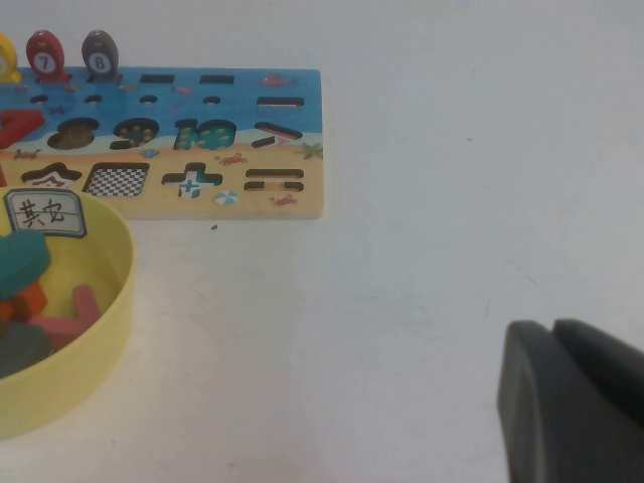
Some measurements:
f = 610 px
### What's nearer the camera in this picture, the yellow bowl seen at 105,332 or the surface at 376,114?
The yellow bowl seen at 105,332

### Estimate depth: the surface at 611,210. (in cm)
Approximately 35.5 cm

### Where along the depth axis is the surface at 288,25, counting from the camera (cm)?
Approximately 55.3 cm

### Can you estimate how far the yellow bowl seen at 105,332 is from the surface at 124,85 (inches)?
Approximately 10.8 in

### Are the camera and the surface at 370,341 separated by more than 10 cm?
Yep

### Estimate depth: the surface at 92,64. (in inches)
Approximately 18.5 in

